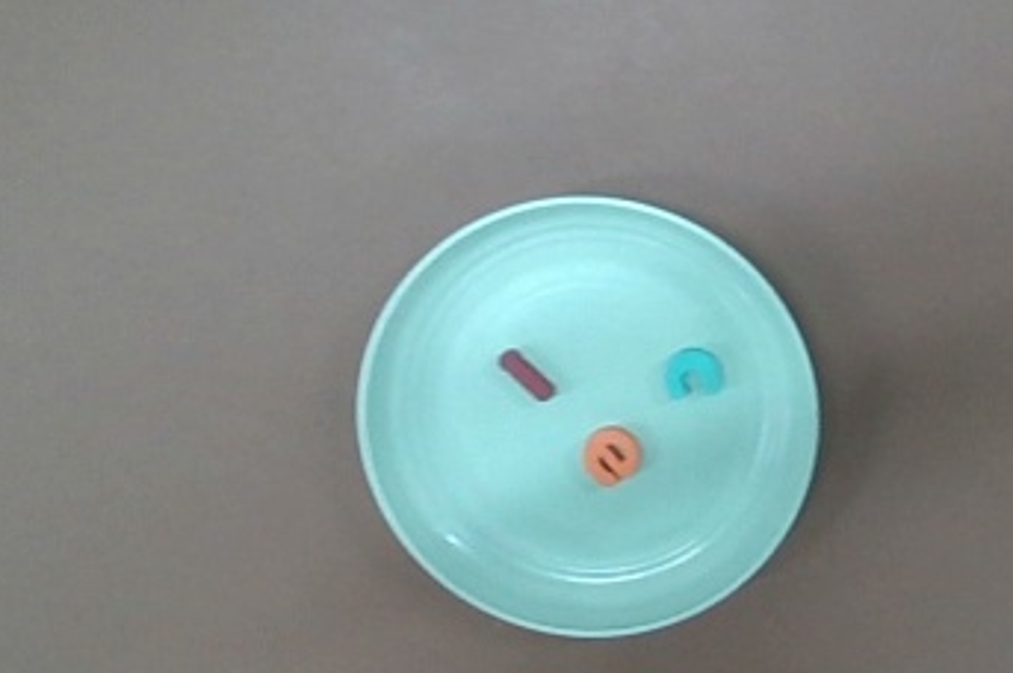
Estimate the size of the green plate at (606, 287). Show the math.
Real size ≈ 19.7 cm
Edges: (358, 417), (816, 417)
Size in the image = 816 - 358 = 458 px
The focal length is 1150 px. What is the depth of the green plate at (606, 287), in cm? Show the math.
Distance from the camera = focal length × real size / size in the image = 1150 × 19.7 / 458 = 49.5 cm
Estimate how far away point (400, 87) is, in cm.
48.0
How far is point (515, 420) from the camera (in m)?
0.510
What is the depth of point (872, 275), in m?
0.499
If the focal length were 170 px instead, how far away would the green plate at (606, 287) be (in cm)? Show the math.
Distance from the camera = focal length × real size / size in the image = 170 × 19.7 / 458 = 7.3 cm
